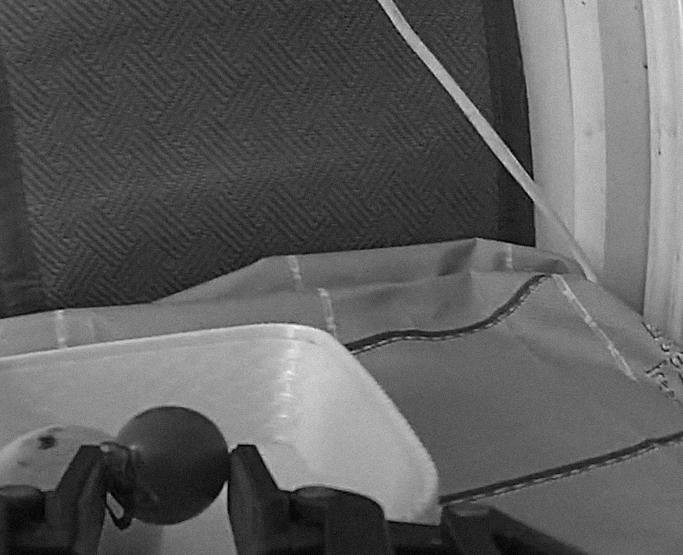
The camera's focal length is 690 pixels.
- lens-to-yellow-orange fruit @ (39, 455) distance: 0.186 m
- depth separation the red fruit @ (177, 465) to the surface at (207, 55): 0.283 m
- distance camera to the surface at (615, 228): 0.492 m
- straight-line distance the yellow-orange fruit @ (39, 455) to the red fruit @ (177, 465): 0.080 m
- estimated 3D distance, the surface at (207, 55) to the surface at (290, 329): 0.202 m
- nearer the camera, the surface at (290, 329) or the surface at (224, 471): the surface at (224, 471)
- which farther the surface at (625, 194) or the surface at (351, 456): the surface at (625, 194)
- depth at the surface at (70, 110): 0.398 m
